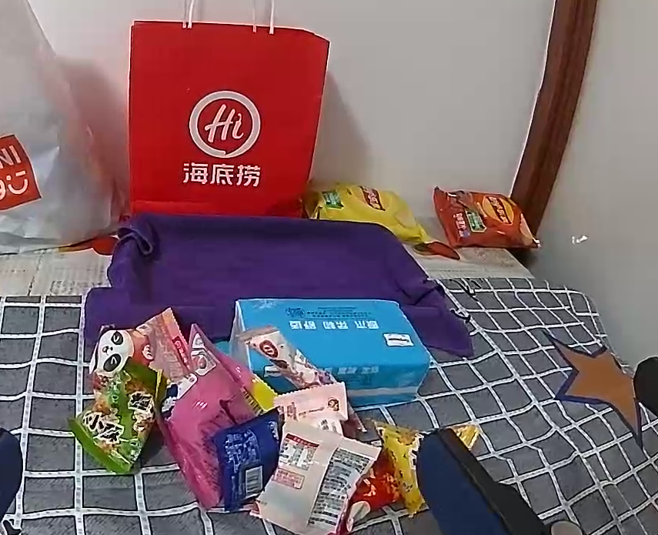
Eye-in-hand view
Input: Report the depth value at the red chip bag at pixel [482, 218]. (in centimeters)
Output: 76.4 centimeters
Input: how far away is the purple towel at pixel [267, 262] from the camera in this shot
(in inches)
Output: 22.3 inches
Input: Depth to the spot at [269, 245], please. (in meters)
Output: 0.597 meters
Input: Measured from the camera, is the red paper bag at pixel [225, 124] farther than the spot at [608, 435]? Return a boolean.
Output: True
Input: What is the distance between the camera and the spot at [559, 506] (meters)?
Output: 0.334 meters
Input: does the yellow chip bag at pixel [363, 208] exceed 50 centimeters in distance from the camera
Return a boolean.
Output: True
